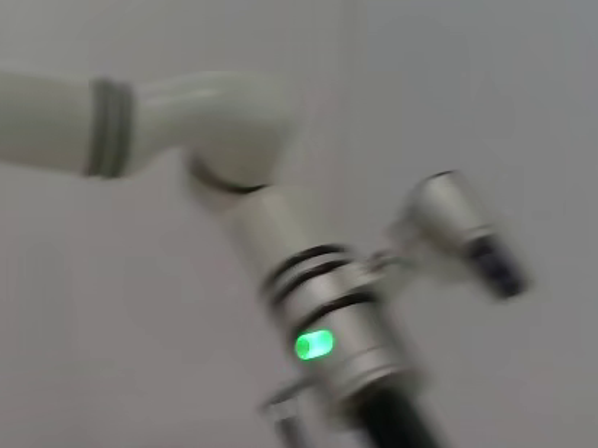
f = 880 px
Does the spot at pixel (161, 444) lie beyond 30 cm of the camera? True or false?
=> true
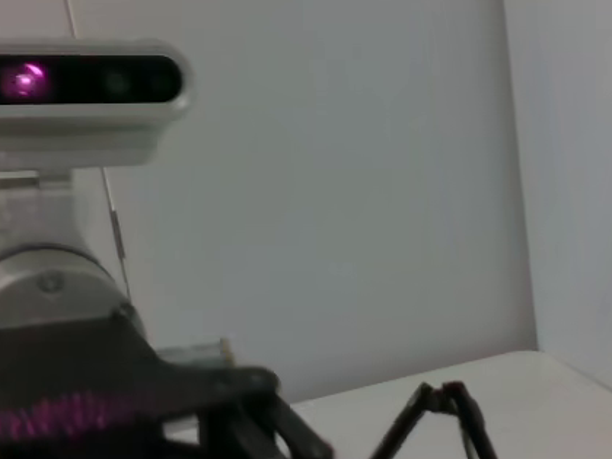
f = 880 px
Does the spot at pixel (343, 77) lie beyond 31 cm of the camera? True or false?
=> true
